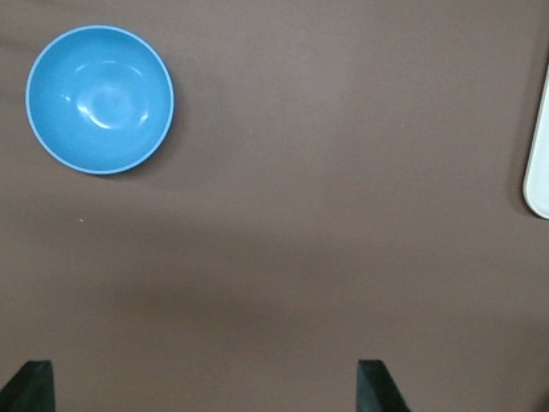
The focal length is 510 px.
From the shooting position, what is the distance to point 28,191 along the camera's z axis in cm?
50.7

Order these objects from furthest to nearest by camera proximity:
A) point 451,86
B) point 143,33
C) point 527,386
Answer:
point 527,386 → point 451,86 → point 143,33

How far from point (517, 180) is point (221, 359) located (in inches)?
14.38

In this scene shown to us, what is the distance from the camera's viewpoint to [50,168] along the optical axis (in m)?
0.505

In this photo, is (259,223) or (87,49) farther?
(259,223)

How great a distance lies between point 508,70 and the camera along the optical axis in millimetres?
537

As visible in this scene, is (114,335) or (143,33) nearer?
(143,33)

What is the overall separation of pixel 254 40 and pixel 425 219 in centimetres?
25.6

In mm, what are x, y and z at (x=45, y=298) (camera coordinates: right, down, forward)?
(-239, 97, 524)

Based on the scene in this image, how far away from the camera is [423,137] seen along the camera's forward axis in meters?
0.538

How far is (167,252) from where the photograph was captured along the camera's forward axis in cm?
52.9

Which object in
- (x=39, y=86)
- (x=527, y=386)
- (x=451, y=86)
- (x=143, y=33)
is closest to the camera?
(x=39, y=86)

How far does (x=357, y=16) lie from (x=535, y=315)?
37.2 cm

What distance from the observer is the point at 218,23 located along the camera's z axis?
50.1cm

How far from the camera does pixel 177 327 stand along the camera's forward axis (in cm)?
54.2

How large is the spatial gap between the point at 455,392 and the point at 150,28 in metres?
0.504

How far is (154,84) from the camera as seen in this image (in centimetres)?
47.8

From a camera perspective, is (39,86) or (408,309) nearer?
(39,86)

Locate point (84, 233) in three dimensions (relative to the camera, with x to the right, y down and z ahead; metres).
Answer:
(-0.197, 0.028, 0.518)

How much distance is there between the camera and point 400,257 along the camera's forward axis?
55.4 cm

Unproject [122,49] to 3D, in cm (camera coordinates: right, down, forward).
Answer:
(-14.3, -14.6, 46.4)

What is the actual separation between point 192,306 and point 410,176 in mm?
265
